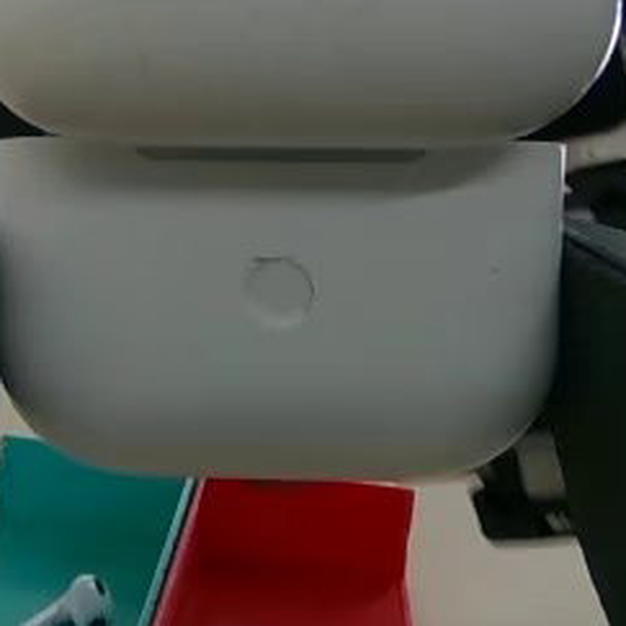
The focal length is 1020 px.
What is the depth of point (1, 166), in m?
0.090
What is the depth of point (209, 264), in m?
0.087
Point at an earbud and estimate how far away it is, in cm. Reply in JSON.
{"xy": [86, 604], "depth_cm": 31.9}
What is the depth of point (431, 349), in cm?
8.4
